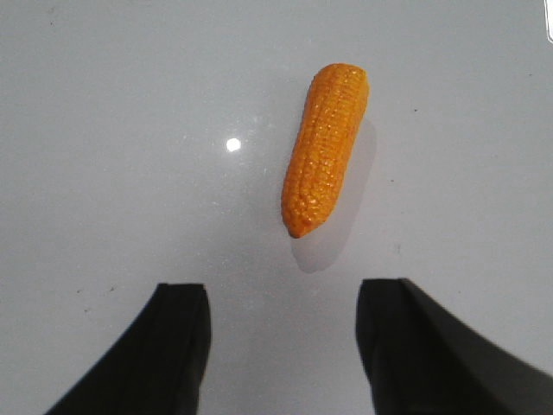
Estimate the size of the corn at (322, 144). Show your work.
True size ~ 13.1 cm
Edge pixels: (295, 236), (347, 64)
Apparent size = sqrt((347 - 295)**2 + (236 - 64)**2) = 180 px
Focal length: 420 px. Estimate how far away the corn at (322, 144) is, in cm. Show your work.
Depth = focal length * true size / apparent size = 420 * 13.1 / 180 = 30.6 cm
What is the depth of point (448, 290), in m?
0.281
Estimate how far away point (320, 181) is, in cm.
28.0
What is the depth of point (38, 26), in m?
0.412
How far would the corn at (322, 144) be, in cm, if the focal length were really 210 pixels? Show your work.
Depth = focal length * true size / apparent size = 210 * 13.1 / 180 = 15.3 cm
